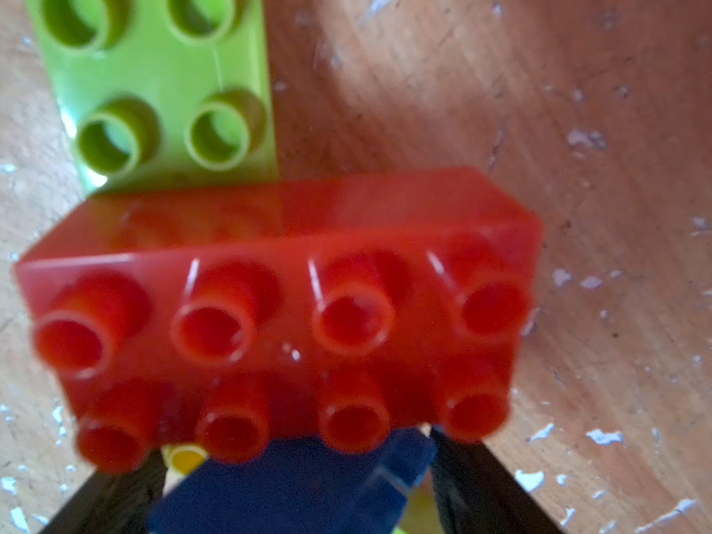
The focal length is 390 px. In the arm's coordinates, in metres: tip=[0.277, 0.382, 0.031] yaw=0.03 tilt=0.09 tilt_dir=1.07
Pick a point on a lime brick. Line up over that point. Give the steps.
Lime brick: pixel (122, 44)
Going straight down, the gripper lands at: (302, 389)
Error right in the image ≈ -0.028 m
Error up in the image ≈ 0.083 m
Image right, in the arm's axes = (cos(yaw), sin(yaw)) = (cos(0.03), sin(0.03)) = (1.000, 0.030)
Image up, in the arm's axes = (-sin(yaw), cos(yaw)) = (-0.030, 1.000)
Move = error right × image right + error up × image up = -0.028 × (1.000, 0.030) + 0.083 × (-0.030, 1.000) = (-0.030, 0.082) m
Target = tip + move = (0.277, 0.382) + (-0.030, 0.082) = (0.247, 0.464) m
Distance to move = √((-0.030)² + 0.082²) = 0.087 m
Lined up already (within 0.02 m)? 0.087 ≥ 0.02, so no
